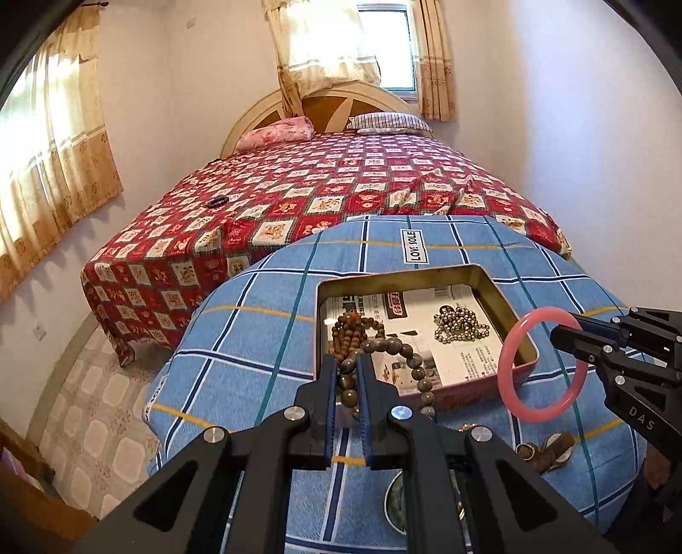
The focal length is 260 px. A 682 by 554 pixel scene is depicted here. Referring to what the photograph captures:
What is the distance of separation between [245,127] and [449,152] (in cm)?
184.0

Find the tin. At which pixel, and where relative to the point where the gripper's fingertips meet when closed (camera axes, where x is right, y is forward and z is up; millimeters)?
(482, 273), offset (167, 154, 59)

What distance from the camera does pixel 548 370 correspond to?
0.689 ft

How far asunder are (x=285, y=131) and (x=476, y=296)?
1.935 metres

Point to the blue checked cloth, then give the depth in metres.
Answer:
(256,341), 0.281 metres

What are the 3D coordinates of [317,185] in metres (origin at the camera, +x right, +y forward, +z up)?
(-0.076, 0.704, 0.309)

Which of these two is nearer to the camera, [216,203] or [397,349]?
[397,349]

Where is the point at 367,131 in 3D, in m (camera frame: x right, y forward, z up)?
(0.174, 1.680, 1.207)

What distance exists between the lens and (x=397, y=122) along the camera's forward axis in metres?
1.645

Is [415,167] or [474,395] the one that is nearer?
[474,395]

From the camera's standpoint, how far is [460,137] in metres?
1.929

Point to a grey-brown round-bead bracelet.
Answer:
[409,362]

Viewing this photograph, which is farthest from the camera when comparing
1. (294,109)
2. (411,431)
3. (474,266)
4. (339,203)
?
(294,109)

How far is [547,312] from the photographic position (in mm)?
137

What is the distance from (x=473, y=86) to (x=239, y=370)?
8.740ft

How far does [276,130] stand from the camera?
1.675 meters

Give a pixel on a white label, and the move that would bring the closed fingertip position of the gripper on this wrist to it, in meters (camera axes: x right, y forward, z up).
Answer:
(417,246), offset (0.117, 0.272, 0.110)

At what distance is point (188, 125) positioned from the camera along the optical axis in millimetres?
1895

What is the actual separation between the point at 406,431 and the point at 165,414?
253 millimetres

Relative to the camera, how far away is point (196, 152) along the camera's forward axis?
6.843 feet

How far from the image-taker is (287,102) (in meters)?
1.794
